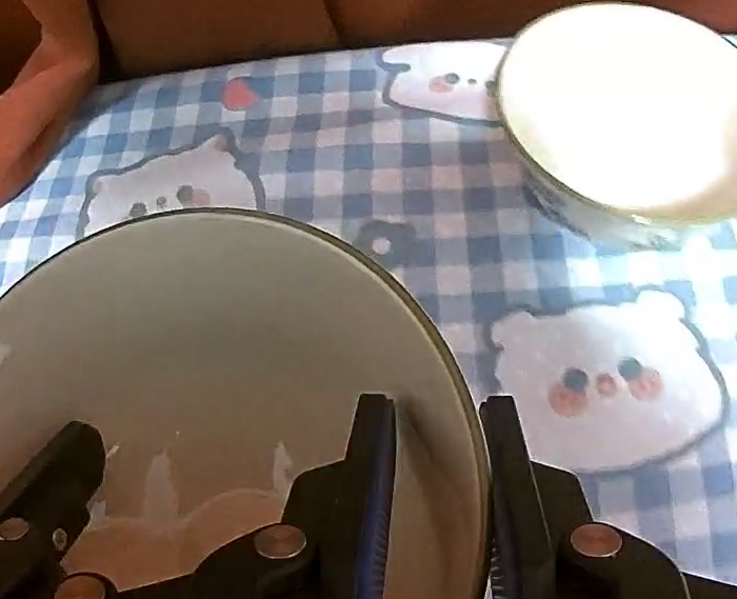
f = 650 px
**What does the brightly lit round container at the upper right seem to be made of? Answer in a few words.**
Glazed ceramic or enamel

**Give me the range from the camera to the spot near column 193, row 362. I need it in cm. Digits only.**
14.5

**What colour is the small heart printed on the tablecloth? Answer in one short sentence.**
The heart is pinkish red.

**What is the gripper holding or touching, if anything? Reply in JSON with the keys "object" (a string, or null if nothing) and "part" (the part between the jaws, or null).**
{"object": "large white bowl", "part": "rim"}

